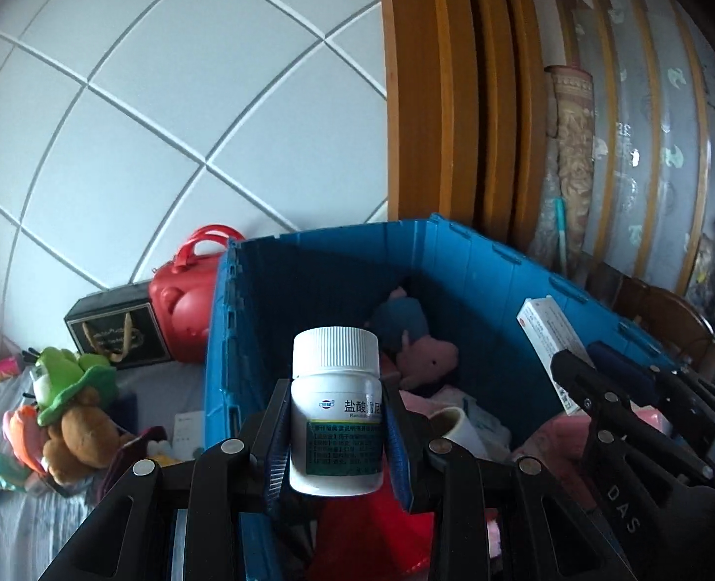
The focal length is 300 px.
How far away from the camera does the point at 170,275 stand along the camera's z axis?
0.537 m

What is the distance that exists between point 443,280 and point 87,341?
843 millimetres

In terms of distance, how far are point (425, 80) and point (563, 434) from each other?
727 millimetres

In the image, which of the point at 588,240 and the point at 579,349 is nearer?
the point at 579,349

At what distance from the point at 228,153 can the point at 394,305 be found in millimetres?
510

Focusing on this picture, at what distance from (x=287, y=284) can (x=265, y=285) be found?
4.0 centimetres

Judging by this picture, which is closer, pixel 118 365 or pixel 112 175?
pixel 112 175

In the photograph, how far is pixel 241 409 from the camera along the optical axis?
6.63 inches

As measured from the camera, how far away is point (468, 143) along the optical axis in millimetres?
639

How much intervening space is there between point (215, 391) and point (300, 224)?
61.7cm

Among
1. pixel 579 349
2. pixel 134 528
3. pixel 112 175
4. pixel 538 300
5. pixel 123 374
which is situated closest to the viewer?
pixel 134 528

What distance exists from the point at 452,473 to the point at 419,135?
717 millimetres

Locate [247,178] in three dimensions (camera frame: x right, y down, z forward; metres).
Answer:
(-0.257, -0.271, 0.656)

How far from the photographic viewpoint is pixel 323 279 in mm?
567

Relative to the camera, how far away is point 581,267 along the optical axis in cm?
98.6

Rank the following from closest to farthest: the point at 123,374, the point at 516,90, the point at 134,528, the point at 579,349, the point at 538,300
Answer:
the point at 134,528 < the point at 579,349 < the point at 538,300 < the point at 123,374 < the point at 516,90

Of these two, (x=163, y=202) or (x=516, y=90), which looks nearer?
(x=163, y=202)

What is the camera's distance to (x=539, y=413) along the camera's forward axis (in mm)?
357

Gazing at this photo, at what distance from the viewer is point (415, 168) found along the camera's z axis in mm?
673

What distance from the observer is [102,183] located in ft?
1.666

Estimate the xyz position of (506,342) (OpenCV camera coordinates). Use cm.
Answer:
(23.2, 7.7, 42.6)

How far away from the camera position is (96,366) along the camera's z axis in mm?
380

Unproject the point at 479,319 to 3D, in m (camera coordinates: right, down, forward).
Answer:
(0.207, 0.046, 0.485)
